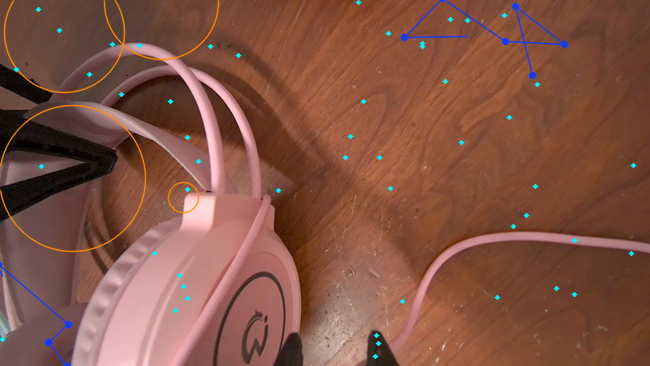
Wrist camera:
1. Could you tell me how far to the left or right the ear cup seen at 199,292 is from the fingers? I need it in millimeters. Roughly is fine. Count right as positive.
-45
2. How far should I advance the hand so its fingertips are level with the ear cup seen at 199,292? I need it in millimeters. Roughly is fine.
7
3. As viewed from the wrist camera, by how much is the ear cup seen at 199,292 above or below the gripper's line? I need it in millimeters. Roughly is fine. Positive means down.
-18
